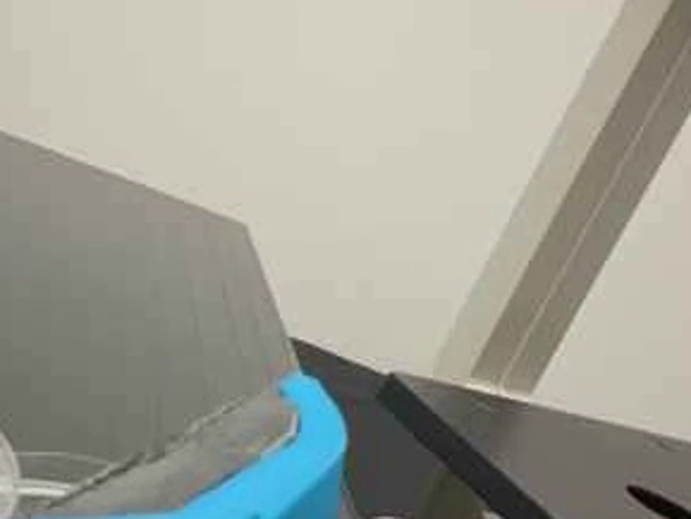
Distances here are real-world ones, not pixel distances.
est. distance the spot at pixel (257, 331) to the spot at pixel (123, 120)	18.6 inches.
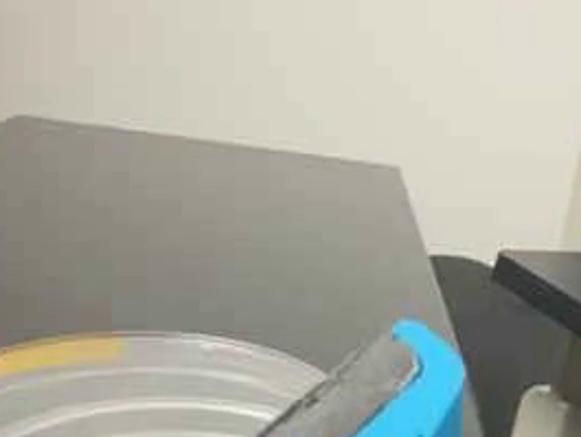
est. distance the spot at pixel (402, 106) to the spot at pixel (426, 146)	1.6 inches.
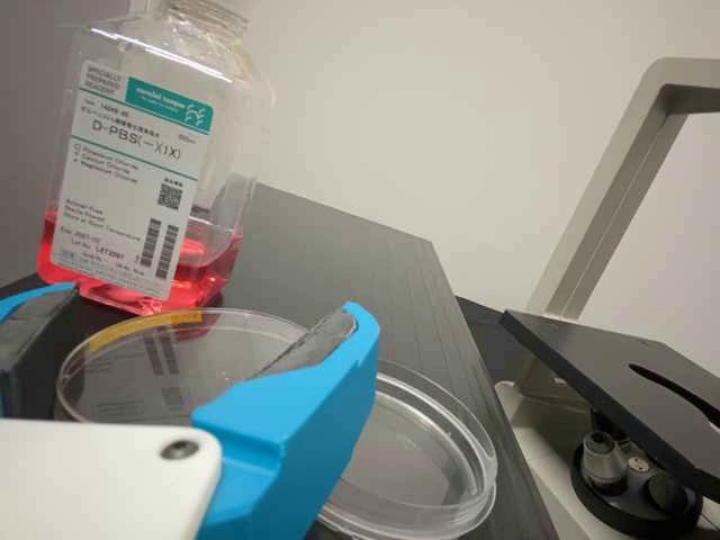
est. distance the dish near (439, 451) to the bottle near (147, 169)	6.4 inches.
